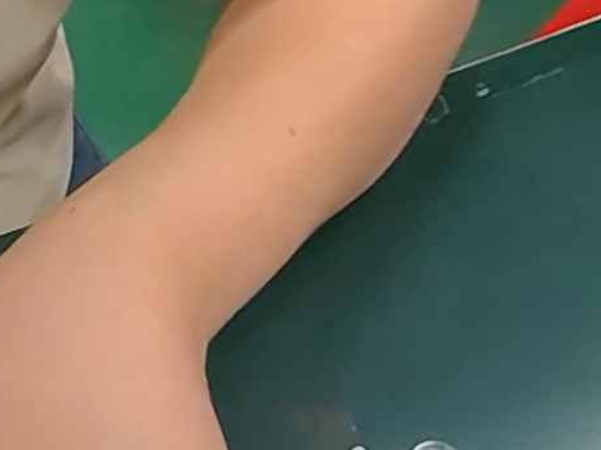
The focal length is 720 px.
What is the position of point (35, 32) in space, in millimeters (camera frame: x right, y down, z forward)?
(-92, -66, 240)

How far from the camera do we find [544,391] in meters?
0.25

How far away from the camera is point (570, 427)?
9.48 inches

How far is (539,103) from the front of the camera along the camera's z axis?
1.016 ft

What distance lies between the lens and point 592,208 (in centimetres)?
29.1

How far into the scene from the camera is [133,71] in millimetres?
630

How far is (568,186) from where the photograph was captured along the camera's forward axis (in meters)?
0.29

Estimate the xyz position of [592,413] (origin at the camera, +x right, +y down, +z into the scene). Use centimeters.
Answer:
(9.2, 6.1, 24.5)

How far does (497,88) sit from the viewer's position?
0.31 metres

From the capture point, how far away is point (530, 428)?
9.42 inches

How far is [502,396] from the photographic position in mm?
245

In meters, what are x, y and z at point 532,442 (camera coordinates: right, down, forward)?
(0.071, 0.069, 0.236)
